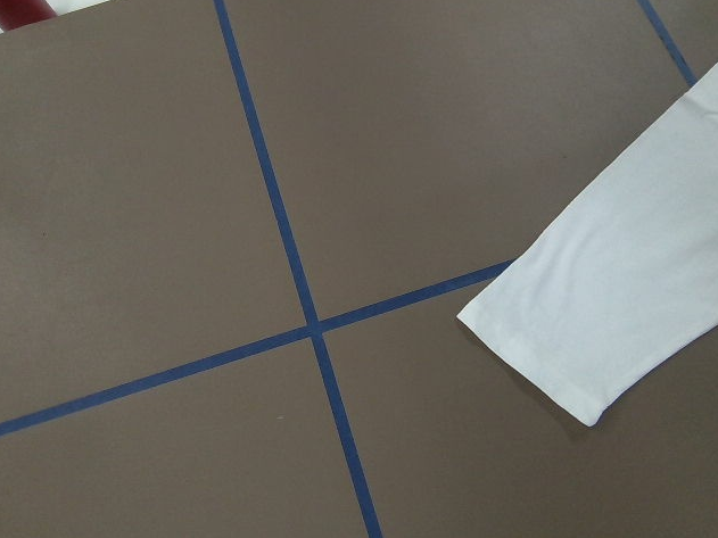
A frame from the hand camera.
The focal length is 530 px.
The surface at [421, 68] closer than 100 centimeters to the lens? yes
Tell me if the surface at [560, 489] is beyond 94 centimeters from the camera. no
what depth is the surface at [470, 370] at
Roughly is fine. around 42 centimeters
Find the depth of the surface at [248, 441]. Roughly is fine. around 42 centimeters
